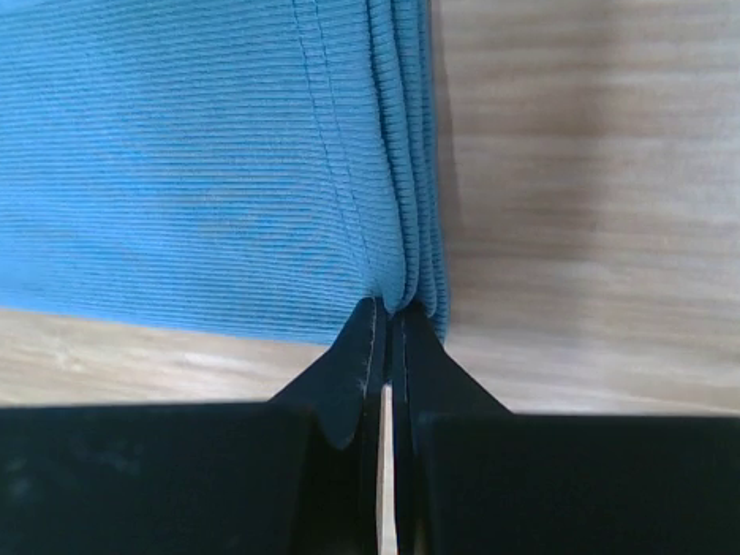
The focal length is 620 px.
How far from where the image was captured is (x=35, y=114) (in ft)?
0.538

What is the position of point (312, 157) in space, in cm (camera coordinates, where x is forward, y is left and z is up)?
(14.0, 1.3, 2.7)

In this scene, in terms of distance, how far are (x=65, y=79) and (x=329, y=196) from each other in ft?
0.245

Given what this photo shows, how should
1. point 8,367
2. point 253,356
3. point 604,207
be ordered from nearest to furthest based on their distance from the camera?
point 604,207 < point 253,356 < point 8,367

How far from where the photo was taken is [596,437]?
0.033 meters

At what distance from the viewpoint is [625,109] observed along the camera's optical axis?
0.366 ft

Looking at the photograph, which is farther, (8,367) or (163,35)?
(8,367)

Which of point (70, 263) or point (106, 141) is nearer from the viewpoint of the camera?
point (106, 141)

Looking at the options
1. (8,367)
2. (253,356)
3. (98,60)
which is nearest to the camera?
(98,60)

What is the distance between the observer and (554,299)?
0.452 feet

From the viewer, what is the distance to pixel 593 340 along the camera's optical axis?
14.0 centimetres

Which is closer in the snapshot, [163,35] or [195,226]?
[163,35]

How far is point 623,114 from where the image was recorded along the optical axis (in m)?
0.112

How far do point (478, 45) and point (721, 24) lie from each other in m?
0.042

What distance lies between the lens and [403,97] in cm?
12.4

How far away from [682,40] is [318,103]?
7.2 cm

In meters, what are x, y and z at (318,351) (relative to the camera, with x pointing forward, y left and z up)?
(0.173, 0.014, -0.020)

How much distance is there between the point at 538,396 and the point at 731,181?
69 mm

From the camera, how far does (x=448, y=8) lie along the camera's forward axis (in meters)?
0.114

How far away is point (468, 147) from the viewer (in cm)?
12.7

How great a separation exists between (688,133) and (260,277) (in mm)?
106

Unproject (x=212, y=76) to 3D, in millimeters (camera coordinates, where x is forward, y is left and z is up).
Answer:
(140, 36, 46)

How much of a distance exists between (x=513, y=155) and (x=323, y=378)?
62 millimetres
